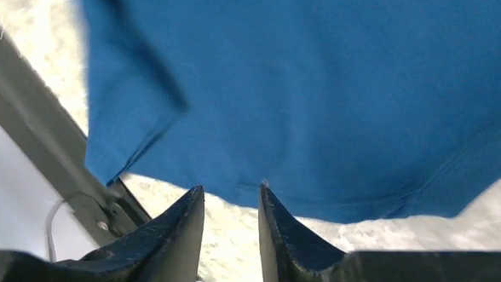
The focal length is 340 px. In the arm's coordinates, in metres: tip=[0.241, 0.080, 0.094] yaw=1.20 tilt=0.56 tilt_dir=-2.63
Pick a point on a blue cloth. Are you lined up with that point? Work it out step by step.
Blue cloth: pixel (336, 76)
Spot straight below the gripper: (292, 121)
Error right in the picture: about 0.024 m
Error up in the picture: about 0.033 m
Picture right, in the arm's axes = (cos(yaw), sin(yaw)) = (cos(1.20), sin(1.20)) = (0.362, 0.932)
Picture up, in the arm's axes = (-sin(yaw), cos(yaw)) = (-0.932, 0.362)
Move = error right * picture right + error up * picture up = 0.024 * (0.362, 0.932) + 0.033 * (-0.932, 0.362) = (-0.022, 0.034) m
Goal = tip + move = (0.241, 0.080) + (-0.022, 0.034) = (0.219, 0.114) m
Length of the move = sqrt((-0.022)^2 + 0.034^2) = 0.040 m
Lined up (within 0.02 m)? 0.040 >= 0.02, so no
